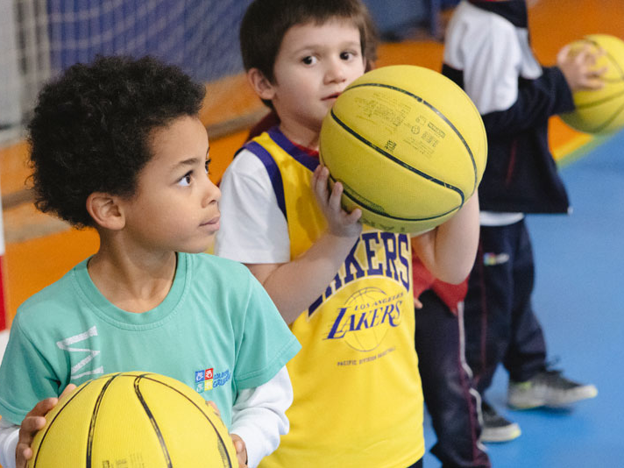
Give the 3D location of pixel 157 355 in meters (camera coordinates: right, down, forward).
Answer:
(-0.25, 0.20, 1.54)

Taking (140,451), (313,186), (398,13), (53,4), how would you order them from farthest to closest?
(398,13) → (53,4) → (313,186) → (140,451)

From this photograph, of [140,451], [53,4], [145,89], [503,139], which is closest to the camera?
[140,451]

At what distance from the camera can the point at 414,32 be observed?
961 cm

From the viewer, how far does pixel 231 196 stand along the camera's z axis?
6.38 feet

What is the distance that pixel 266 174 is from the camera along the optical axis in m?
1.95

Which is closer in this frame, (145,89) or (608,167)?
(145,89)

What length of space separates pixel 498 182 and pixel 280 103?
4.13 ft

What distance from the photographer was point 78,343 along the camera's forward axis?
4.97 ft

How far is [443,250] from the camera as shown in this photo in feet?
6.74

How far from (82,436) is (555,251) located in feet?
12.9

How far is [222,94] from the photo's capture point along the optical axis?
693cm

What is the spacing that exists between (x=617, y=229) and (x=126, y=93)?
4.20 m

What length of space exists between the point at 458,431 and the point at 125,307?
4.75 feet

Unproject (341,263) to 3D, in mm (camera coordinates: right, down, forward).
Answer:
(58, 58, 1882)

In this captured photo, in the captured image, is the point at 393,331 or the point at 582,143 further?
the point at 582,143

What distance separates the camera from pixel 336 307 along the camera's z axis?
6.49ft

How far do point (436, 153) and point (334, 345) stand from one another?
0.46 meters

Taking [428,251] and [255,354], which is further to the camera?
[428,251]

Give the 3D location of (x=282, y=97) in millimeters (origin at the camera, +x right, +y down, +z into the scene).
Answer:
(-62, -289, 2027)

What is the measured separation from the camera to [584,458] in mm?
3155

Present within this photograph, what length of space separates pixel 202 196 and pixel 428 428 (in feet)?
6.46

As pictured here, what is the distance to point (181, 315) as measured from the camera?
1.57 meters
